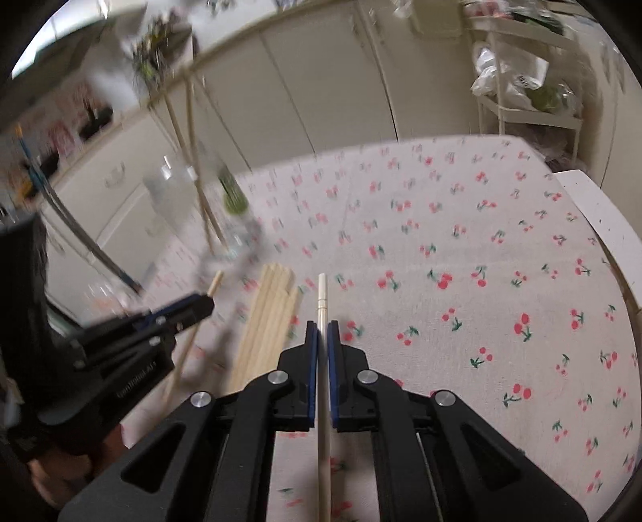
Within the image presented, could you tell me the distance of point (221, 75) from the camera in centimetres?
75.7

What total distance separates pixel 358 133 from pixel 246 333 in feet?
3.282

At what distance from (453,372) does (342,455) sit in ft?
0.264

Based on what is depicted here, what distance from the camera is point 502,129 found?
0.515 metres

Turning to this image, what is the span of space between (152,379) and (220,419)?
0.154ft

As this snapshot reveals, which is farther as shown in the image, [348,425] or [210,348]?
[210,348]

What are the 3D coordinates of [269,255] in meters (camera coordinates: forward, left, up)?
(0.238, 0.052, 0.013)

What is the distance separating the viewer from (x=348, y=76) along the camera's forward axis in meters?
0.724

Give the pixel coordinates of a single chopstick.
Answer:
(322,293)

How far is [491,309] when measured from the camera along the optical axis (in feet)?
0.444

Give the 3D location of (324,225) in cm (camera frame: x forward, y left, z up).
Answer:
(23.8, -0.1, 4.2)

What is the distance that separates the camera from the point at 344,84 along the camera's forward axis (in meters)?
0.758

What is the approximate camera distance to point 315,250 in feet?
0.728

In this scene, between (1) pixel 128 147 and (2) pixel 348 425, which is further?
(1) pixel 128 147

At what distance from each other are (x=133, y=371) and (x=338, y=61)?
102.0 cm

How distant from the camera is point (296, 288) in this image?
0.203m

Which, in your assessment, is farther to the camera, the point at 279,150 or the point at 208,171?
the point at 279,150

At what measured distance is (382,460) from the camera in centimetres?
5.0
